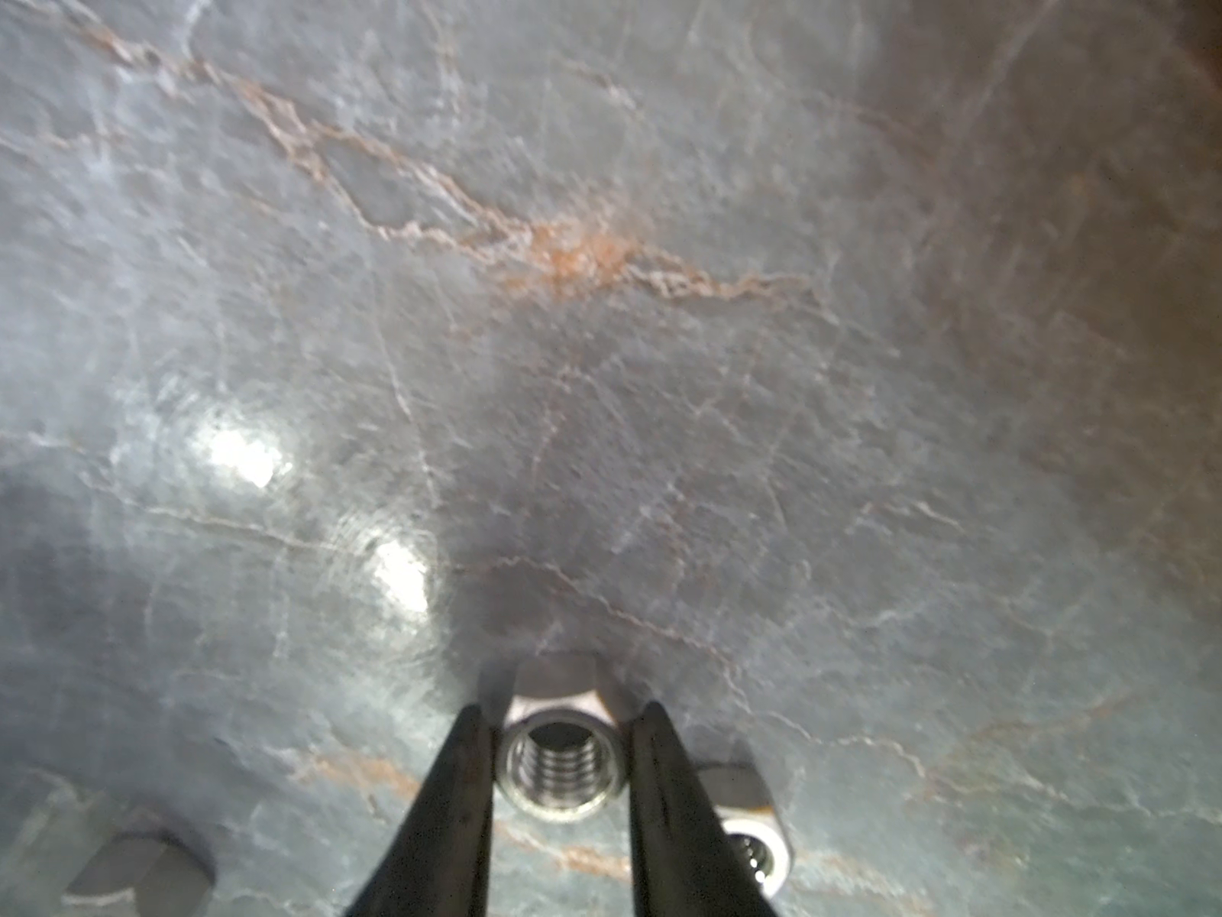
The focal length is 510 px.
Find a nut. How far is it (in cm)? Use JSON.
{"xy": [562, 743], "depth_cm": 9.4}
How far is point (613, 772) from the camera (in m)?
0.089
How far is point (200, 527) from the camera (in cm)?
8.6
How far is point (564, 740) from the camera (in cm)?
9.4
